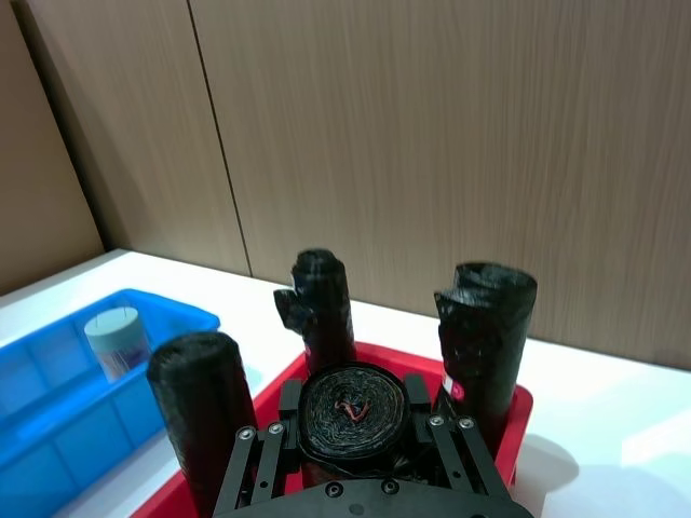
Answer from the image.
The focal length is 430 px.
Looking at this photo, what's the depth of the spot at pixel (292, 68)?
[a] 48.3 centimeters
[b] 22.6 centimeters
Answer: [a] 48.3 centimeters
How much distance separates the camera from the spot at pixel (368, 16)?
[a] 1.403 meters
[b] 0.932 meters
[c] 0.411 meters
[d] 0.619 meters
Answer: [c] 0.411 meters
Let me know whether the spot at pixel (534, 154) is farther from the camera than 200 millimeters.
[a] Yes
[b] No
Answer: [a] Yes
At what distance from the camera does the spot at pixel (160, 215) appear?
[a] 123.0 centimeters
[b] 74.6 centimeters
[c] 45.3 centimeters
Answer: [b] 74.6 centimeters
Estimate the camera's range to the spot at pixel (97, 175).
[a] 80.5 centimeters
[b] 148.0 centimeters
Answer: [a] 80.5 centimeters
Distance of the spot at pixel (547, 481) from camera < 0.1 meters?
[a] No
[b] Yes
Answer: [a] No
